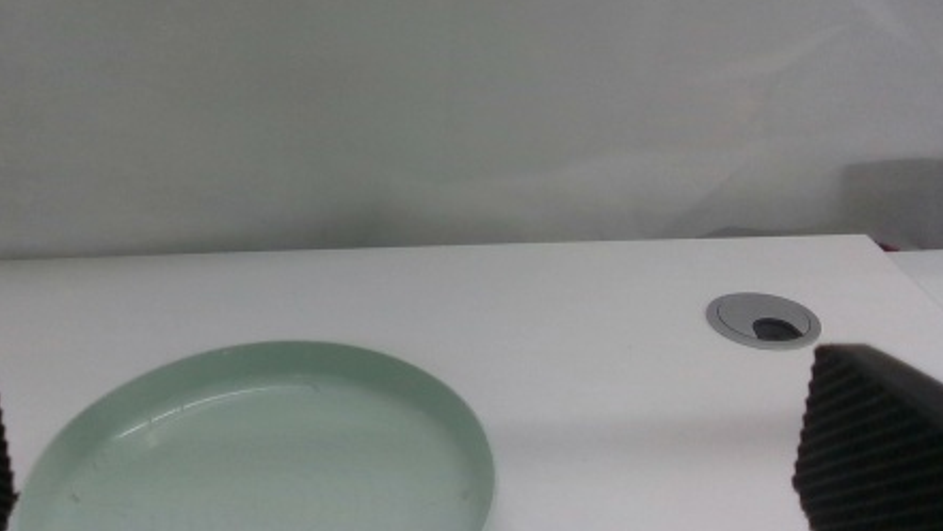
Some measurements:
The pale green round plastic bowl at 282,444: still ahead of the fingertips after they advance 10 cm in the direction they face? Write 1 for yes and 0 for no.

1

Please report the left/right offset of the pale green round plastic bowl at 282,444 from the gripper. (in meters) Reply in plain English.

Seen from the wrist camera, the pale green round plastic bowl at 282,444 is offset from the fingertips by 0.047 m left.

